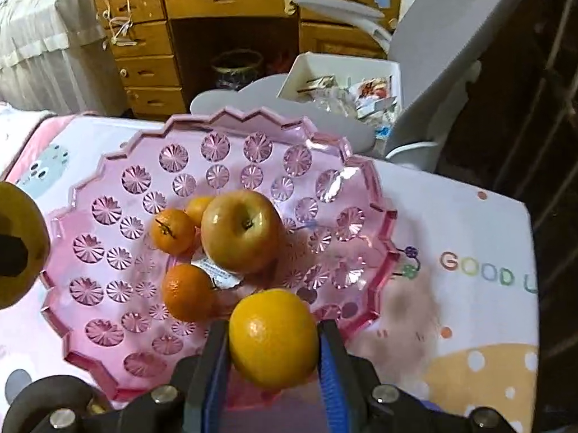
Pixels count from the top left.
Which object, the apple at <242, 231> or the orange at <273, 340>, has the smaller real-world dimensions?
orange
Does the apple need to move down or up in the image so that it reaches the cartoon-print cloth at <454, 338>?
down
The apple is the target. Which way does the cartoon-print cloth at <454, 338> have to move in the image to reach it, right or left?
left
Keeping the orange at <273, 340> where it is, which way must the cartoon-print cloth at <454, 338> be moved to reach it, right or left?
left
